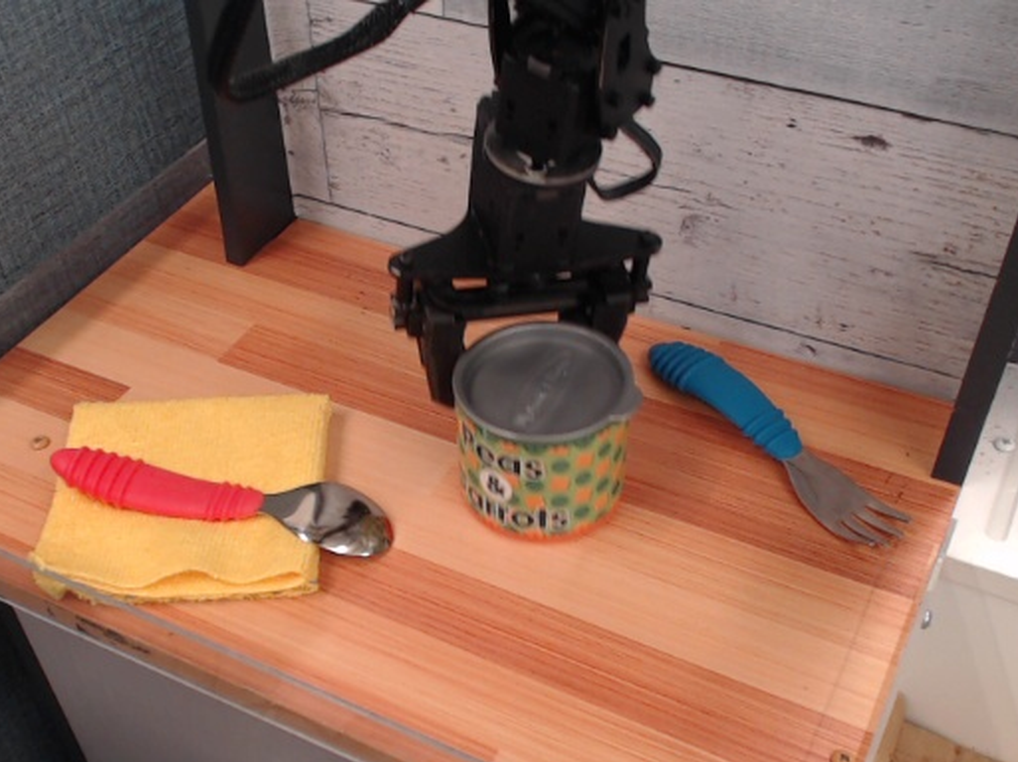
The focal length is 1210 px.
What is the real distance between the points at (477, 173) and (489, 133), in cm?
3.6
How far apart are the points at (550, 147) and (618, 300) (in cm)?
7.8
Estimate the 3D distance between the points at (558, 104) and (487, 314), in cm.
9.6
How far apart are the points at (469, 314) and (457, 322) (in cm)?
1.3
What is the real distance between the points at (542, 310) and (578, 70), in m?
0.106
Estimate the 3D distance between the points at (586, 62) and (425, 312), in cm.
10.5
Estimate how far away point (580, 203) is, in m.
0.417
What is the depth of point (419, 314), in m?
0.445
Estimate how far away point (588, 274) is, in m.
0.464
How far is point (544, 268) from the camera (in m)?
0.436
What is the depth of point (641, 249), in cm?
44.8
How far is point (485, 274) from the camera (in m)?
0.433
